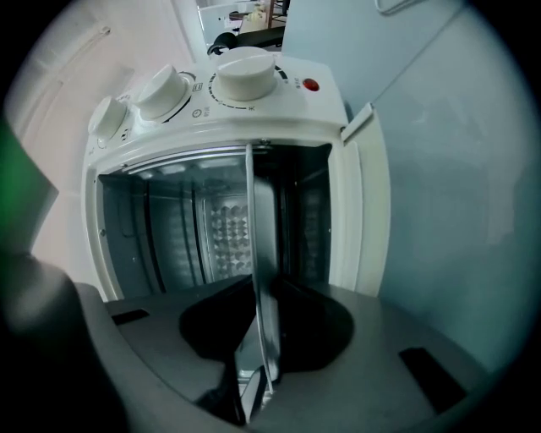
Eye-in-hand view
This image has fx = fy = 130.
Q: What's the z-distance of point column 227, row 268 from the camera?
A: 30.8 centimetres
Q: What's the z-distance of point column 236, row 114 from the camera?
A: 6.5 centimetres
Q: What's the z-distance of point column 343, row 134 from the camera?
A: 7.3 centimetres
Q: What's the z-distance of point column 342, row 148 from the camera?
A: 7.6 centimetres
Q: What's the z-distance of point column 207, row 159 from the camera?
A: 10.2 centimetres
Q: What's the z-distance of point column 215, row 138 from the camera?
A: 7.0 centimetres
